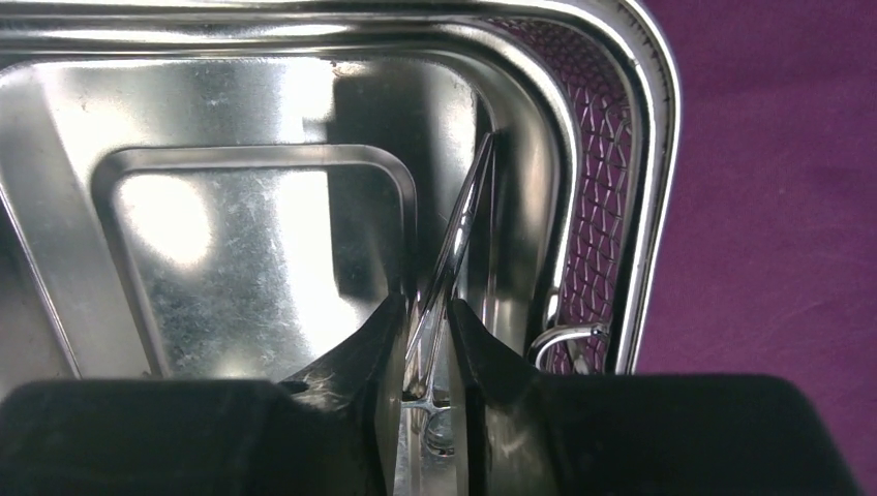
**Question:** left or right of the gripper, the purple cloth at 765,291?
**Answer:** right

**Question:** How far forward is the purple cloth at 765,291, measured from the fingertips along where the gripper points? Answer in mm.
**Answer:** 17

